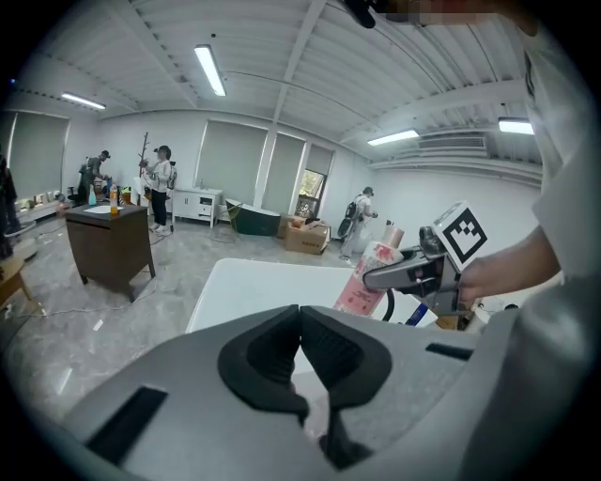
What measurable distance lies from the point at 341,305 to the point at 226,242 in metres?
2.67

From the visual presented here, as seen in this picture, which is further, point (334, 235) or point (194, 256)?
point (334, 235)

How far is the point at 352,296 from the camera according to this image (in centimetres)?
21.1

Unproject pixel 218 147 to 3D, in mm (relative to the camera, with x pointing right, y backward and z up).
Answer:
(-2049, -2865, 2266)

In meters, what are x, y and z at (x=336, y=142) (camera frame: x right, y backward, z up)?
(0.972, -3.342, 2.596)

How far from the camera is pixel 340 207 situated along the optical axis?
4290mm

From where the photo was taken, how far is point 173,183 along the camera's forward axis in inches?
83.33

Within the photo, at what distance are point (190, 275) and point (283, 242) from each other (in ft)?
6.62

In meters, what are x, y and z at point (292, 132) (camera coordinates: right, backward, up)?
(-0.218, -3.239, 2.789)

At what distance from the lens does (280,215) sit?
3.24m

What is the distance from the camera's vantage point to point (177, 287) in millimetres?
1157

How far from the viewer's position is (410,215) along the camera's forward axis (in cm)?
294.6

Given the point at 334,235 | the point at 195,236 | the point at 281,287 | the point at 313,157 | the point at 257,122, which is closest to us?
the point at 281,287

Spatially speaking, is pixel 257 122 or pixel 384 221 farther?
pixel 384 221

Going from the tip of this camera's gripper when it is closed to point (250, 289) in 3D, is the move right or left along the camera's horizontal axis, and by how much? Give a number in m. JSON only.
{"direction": "left", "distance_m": 0.328}

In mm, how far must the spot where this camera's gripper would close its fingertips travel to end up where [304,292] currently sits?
954

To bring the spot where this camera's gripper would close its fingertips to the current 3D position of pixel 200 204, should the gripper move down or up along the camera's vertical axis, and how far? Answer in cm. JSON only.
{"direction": "up", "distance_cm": 80.5}

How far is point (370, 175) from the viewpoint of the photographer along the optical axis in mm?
4177

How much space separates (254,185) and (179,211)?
75.37 inches

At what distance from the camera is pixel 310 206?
13.932 ft

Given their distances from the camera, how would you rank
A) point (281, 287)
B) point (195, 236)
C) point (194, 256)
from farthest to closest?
point (195, 236)
point (194, 256)
point (281, 287)

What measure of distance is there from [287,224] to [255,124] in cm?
273.0

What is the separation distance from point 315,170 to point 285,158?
3.037 ft

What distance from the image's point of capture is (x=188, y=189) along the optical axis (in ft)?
8.30

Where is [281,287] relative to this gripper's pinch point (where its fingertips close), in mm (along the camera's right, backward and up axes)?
(-147, -857, -303)

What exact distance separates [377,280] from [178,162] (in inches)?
174.09

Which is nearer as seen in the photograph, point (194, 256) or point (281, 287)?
point (281, 287)
